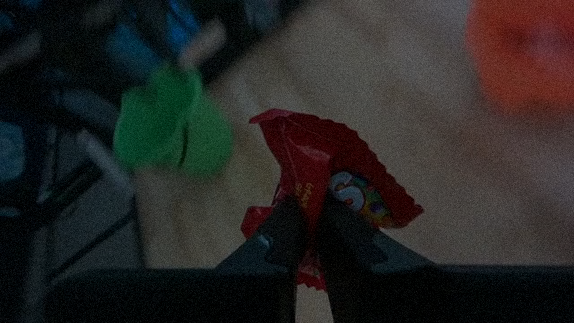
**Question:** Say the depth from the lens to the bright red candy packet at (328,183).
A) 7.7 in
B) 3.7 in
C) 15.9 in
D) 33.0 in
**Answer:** B) 3.7 in

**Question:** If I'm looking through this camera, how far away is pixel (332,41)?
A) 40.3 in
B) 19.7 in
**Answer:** B) 19.7 in

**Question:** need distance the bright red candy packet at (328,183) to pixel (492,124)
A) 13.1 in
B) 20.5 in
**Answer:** A) 13.1 in

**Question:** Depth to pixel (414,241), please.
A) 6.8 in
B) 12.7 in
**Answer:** B) 12.7 in

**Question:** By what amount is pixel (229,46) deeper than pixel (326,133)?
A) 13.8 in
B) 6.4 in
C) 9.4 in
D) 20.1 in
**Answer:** D) 20.1 in

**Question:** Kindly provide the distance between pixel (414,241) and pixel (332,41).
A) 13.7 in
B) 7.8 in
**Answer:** A) 13.7 in

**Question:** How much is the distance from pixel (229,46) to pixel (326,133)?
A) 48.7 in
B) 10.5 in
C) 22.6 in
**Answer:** C) 22.6 in

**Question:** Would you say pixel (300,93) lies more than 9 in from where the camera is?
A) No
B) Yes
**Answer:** B) Yes

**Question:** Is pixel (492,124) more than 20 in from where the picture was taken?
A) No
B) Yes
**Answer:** A) No

